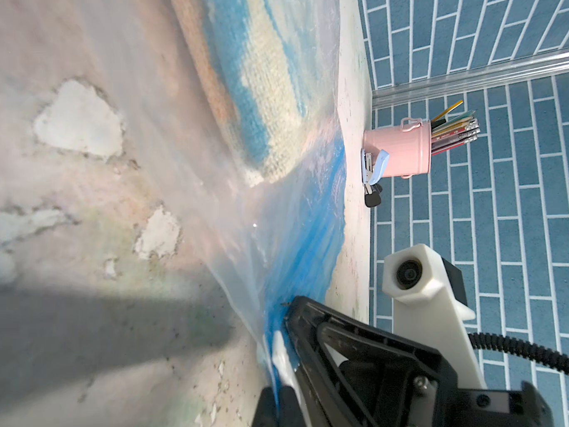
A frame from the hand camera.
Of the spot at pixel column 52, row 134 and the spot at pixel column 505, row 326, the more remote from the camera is the spot at pixel column 505, row 326.
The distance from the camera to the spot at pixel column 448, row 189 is 66.9 centimeters.
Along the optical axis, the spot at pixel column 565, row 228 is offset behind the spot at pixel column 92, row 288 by 49.7 centimeters.
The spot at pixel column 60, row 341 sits 6.2 centimeters from the camera.
